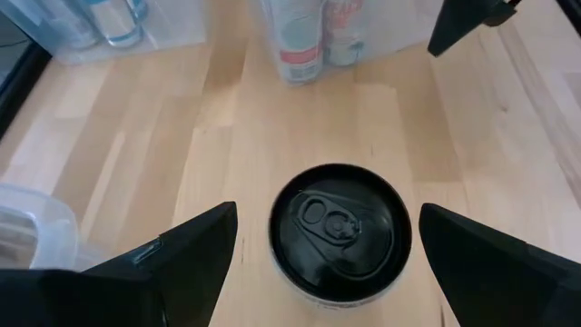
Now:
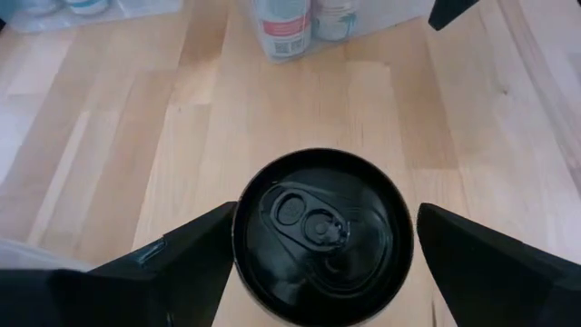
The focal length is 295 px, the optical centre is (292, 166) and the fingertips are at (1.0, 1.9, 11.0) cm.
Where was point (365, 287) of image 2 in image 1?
[373, 271]
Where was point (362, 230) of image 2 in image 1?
[371, 228]
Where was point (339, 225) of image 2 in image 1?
[353, 224]
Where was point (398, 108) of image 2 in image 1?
[405, 127]
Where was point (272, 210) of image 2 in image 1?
[299, 212]
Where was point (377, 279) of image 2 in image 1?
[383, 265]
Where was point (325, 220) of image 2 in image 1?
[342, 219]
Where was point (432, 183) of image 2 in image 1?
[438, 195]
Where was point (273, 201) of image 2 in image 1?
[300, 205]
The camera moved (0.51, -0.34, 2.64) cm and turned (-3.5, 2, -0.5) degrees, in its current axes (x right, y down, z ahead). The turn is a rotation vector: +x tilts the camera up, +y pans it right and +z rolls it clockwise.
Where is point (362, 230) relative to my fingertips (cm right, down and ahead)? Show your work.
Match in image 1: (371, 228)
Lens distortion: small
Without the rotation = (371, 228) rotated by (3.5, -2, 0.5) degrees = (359, 210)
Disparity in y = 210 − 230 = -20 px
Pixels from centre = 210 − 166 = 44 px
Depth = (focal length × move down − pixels from centre × move ahead) / disparity = (295 × (-0.34) − 44 × 2.64) / (-20) = (-100.3 − 116.16) / (-20) = -216.46 / (-20) = 10.8 cm
Right of the camera = (x − centre x) × depth / focal length = (362 − 292) × 10.8 / 295 = 2.6 cm
Down from the camera = (y − centre y) × depth / focal length = (230 − 166) × 10.8 / 295 = 2.3 cm
Offset = (right, down, depth) − fingertips = (2.6, 2.3, 10.8) − (1.0, 1.9, 11.0) = (1.6, 0.4, -0.2) cm
Would the fingertips close on that exact spot? yes
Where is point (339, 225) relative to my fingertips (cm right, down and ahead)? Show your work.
Match in image 1: (353, 224)
Lens distortion: small
Without the rotation = (353, 224) rotated by (3.5, -2, 0.5) degrees = (341, 206)
Disparity in y = 206 − 225 = -19 px
Pixels from centre = 206 − 166 = 40 px
Depth = (focal length × move down − pixels from centre × move ahead) / disparity = (295 × (-0.34) − 40 × 2.64) / (-19) = (-100.3 − 105.6) / (-19) = -205.9 / (-19) = 10.8 cm
Right of the camera = (x − centre x) × depth / focal length = (339 − 292) × 10.8 / 295 = 1.7 cm
Down from the camera = (y − centre y) × depth / focal length = (225 − 166) × 10.8 / 295 = 2.2 cm
Offset = (right, down, depth) − fingertips = (1.7, 2.2, 10.8) − (1.0, 1.9, 11.0) = (0.7, 0.3, -0.2) cm
Would the fingertips close on that exact spot? yes
